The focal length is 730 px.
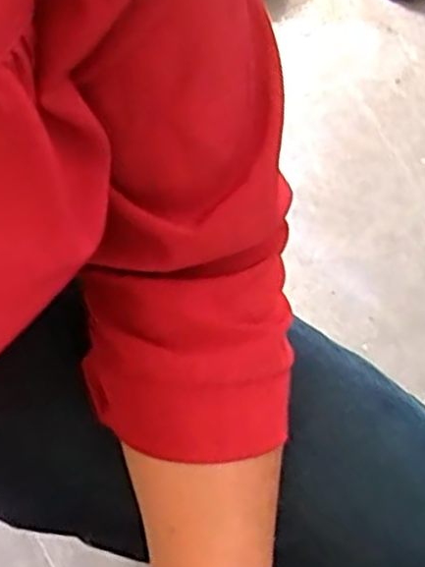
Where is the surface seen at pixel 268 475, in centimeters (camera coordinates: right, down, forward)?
(2.6, 8.8, 33.9)

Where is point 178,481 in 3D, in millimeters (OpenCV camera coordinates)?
(-15, 88, 332)

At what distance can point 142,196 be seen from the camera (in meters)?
0.303

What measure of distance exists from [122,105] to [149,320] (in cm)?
10.2

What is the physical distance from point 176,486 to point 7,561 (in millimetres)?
646

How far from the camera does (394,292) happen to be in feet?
3.507

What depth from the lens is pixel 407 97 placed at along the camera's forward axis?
130.6 cm

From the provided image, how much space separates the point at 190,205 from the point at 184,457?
0.113 meters

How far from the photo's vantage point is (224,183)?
0.310 m

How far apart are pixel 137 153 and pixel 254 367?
0.360 feet

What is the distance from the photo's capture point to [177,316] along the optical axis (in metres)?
0.329

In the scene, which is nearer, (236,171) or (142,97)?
(142,97)

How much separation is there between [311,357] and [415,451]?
3.02 inches

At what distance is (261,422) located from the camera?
33.6 cm

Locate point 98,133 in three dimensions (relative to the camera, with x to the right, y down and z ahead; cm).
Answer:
(-4.2, -5.5, 27.0)

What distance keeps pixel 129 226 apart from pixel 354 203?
933 millimetres

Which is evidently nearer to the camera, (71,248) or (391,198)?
(71,248)

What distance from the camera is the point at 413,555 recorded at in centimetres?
34.5

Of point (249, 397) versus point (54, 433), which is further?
point (54, 433)

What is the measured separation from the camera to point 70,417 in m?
0.393

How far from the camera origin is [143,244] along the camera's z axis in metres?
0.317

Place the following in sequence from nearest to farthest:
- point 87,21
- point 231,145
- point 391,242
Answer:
point 87,21, point 231,145, point 391,242

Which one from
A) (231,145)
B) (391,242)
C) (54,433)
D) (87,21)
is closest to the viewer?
(87,21)
